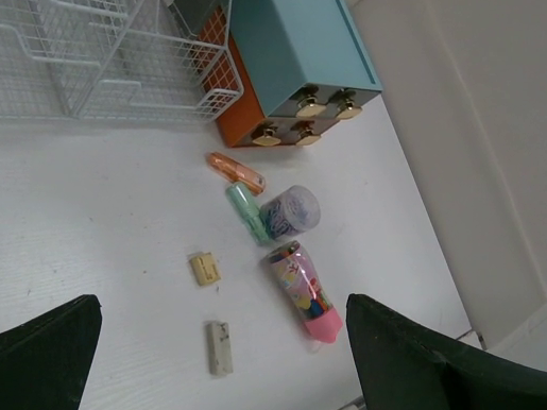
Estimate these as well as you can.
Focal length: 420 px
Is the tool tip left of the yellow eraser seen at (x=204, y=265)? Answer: no
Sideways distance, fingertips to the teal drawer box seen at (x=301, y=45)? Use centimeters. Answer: 7.8 centimeters to the right.
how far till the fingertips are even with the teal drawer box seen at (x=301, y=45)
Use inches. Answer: 15.1 inches ahead.
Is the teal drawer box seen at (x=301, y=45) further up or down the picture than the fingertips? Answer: In the picture, the teal drawer box seen at (x=301, y=45) appears further up.
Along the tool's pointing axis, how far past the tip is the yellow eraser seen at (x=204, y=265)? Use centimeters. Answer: About 19.9 centimeters, forward only.
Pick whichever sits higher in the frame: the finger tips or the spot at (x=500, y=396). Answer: The finger tips are higher in the frame.
